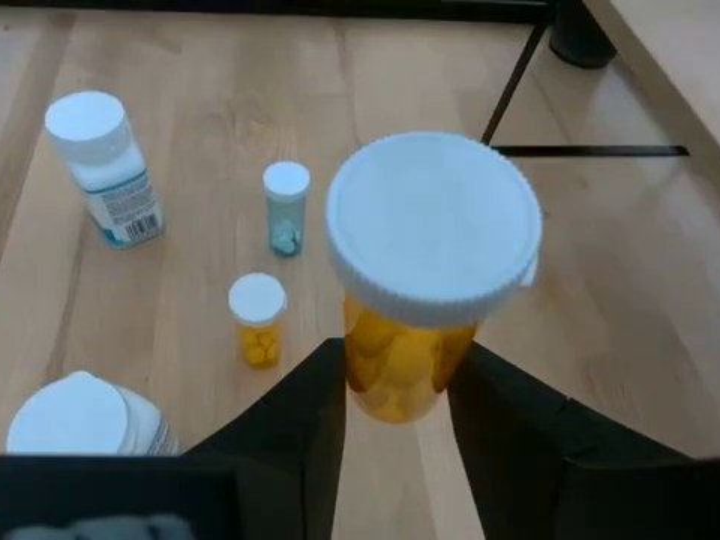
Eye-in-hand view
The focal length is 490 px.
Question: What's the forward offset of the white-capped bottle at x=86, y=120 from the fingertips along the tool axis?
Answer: 16.4 cm

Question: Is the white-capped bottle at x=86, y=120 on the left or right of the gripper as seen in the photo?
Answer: Left

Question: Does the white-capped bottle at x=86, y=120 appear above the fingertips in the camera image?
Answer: Yes

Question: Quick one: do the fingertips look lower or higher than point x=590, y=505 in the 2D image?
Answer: Higher

